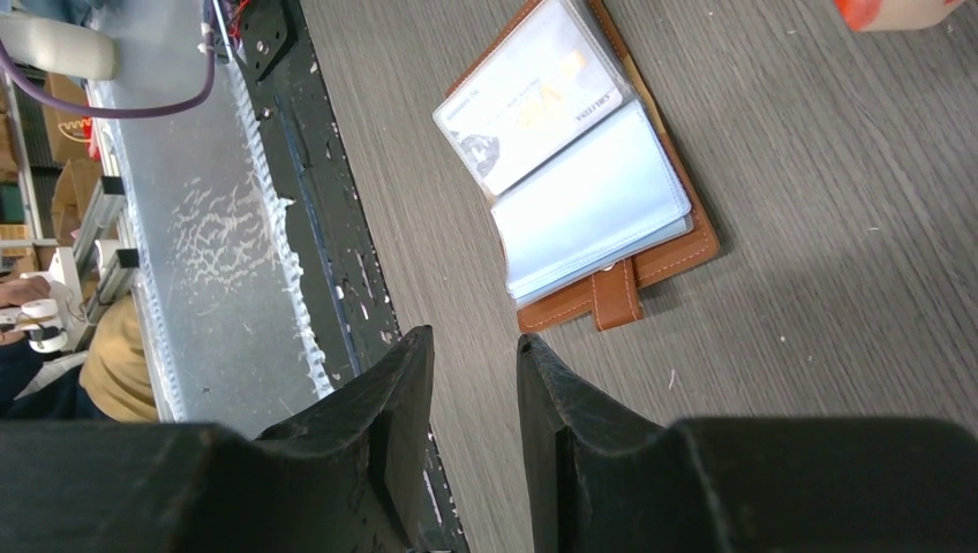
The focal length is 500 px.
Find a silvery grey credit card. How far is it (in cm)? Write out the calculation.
Pixel: (544, 86)
Opposite edges: (455, 147), (597, 41)
Apparent size = √((597 - 455)² + (147 - 41)²) = 177 px
Actual size ≈ 8.6 cm
Distance from the camera = focal length · actual size / apparent size = 500 · 8.6 / 177 = 24.3 cm
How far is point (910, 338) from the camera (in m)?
0.173
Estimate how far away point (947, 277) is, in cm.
16.6
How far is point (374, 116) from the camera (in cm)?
35.2
